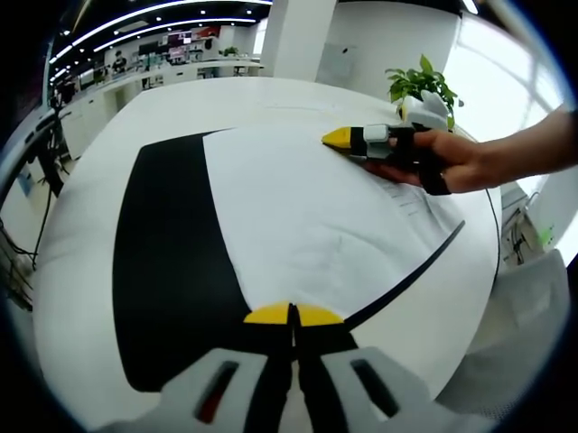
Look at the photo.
Seen from the camera, which is farther off, pixel (388, 104) or pixel (261, 216)? -> Pixel (388, 104).
camera to pixel (155, 264) distance pls
(Unit: meters) -> 0.120 m.
How far is pixel (155, 264) away from pixel (261, 216) in meters? -> 0.103 m.
Looking at this photo, what's the depth of pixel (158, 200) in meters? -> 0.162 m.
How far back from the lens is pixel (170, 179) in meters? -> 0.185 m.
Of pixel (241, 133) and pixel (273, 275), which is a longer way from the camera? -> Pixel (241, 133).
Calculate the distance from pixel (388, 104) to pixel (158, 200). (Unit: meters) -> 1.539 m.
